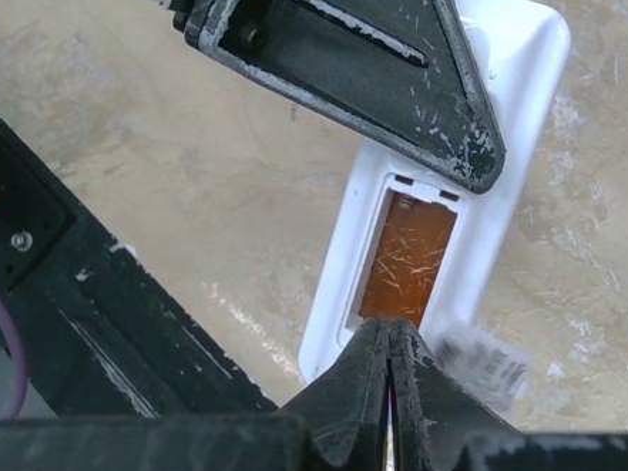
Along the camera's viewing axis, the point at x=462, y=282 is 0.169 m out.
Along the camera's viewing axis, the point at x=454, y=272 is 0.168 m out.
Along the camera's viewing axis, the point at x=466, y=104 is 0.153 m out.
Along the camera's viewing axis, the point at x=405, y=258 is 0.177 m out.
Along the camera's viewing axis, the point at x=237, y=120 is 0.415 m out.
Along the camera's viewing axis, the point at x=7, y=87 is 0.485 m out.
